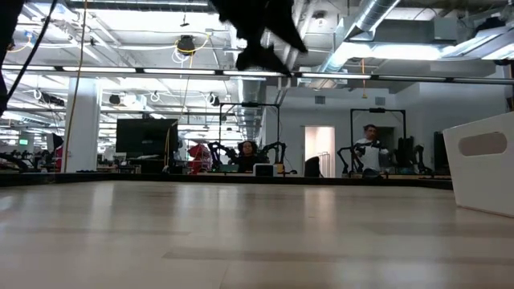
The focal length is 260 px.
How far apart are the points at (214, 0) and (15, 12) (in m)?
0.306
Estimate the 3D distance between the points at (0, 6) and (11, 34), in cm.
4.1
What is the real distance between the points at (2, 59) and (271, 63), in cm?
41.5
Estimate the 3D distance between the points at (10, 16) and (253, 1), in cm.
37.3
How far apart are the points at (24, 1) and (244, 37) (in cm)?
35.1
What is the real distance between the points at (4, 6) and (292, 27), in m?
0.423
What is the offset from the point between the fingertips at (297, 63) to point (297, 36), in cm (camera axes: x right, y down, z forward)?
-0.5, -2.9, -3.0
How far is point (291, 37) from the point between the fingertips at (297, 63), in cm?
4.6
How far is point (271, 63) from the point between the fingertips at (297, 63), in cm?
4.7
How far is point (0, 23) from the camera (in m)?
0.385
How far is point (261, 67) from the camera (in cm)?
43.4
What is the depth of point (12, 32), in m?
0.406
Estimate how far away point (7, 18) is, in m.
0.394
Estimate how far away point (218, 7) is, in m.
0.407
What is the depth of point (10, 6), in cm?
39.4
